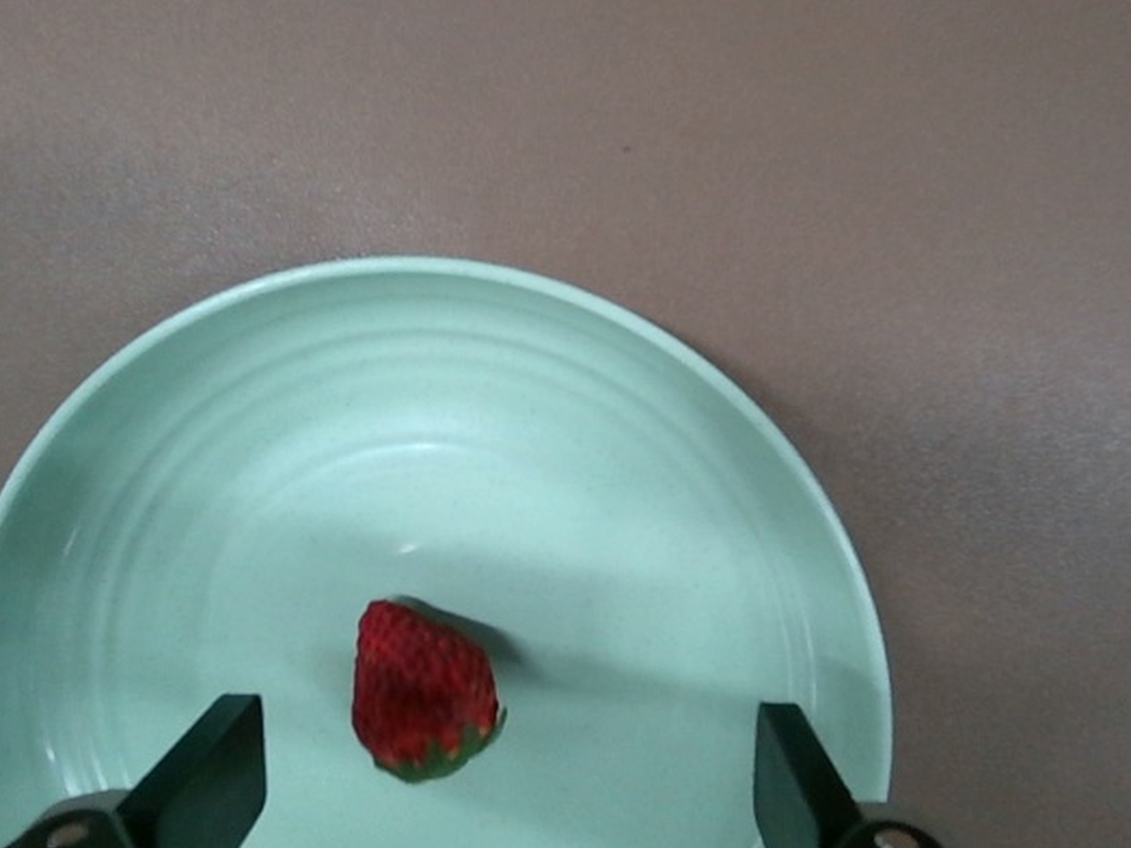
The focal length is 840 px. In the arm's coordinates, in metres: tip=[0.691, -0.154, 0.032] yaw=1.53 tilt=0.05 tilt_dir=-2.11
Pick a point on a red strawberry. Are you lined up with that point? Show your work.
Red strawberry: pixel (424, 713)
Where the gripper would land: (524, 691)
Offset right in the image ~ -0.019 m
Offset up in the image ~ 0.004 m
Image right, in the arm's axes = (cos(yaw), sin(yaw)) = (cos(1.53), sin(1.53)) = (0.041, 0.999)
Image up, in the arm's axes = (-sin(yaw), cos(yaw)) = (-0.999, 0.041)
Move = offset right * image right + offset up * image up = -0.019 * (0.041, 0.999) + 0.004 * (-0.999, 0.041) = (-0.005, -0.019) m
New position = tip + move = (0.691, -0.154) + (-0.005, -0.019) = (0.686, -0.173) m
Length of the move = sqrt((-0.005)**2 + (-0.019)**2) = 0.01965 m
Lined up (within 0.02 m)? 0.01965 < 0.02, so yes
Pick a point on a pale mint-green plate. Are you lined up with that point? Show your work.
Pale mint-green plate: pixel (473, 439)
Where the gripper would land: (524, 691)
Offset right in the image ~ -0.010 m
Offset up in the image ~ 0.059 m
Image right, in the arm's axes = (cos(yaw), sin(yaw)) = (cos(1.53), sin(1.53)) = (0.041, 0.999)
Image up, in the arm's axes = (-sin(yaw), cos(yaw)) = (-0.999, 0.041)
Move = offset right * image right + offset up * image up = -0.010 * (0.041, 0.999) + 0.059 * (-0.999, 0.041) = (-0.059, -0.008) m
New position = tip + move = (0.691, -0.154) + (-0.059, -0.008) = (0.632, -0.162) m
Length of the move = sqrt((-0.059)**2 + (-0.008)**2) = 0.060 m
Lined up (within 0.02 m)? 0.060 >= 0.02, so no
